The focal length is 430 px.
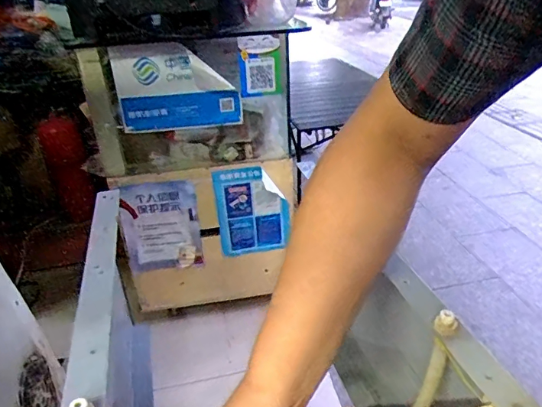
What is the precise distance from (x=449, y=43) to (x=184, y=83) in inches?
33.26

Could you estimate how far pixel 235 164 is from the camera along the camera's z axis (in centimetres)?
116.2

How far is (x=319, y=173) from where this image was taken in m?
0.38

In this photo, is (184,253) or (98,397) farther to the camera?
(184,253)

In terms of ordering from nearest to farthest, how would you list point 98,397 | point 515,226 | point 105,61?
point 98,397 < point 105,61 < point 515,226

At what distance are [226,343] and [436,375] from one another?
3.201ft

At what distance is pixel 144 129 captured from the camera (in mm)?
1075

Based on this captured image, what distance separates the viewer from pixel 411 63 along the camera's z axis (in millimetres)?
327

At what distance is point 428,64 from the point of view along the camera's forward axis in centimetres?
31.1

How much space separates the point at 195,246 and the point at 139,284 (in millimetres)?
187

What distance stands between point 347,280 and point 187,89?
2.759 feet

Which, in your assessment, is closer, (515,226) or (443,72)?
(443,72)

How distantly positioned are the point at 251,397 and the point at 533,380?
1.39 metres

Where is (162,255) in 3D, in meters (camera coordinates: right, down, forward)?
(-0.309, 0.147, 1.228)

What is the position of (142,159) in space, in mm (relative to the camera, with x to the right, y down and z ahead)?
(-339, -116, 1140)

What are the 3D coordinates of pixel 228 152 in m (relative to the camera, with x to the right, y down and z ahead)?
(-0.115, -0.136, 1.158)

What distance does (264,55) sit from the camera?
1.03 meters

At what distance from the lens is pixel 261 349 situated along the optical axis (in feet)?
1.09

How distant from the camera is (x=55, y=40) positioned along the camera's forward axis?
1347 mm

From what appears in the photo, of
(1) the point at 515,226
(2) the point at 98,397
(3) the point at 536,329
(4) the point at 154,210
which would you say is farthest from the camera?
(1) the point at 515,226

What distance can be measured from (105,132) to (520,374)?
4.746 ft

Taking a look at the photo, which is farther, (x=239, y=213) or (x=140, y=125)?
(x=239, y=213)

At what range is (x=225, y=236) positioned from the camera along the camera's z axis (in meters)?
1.25
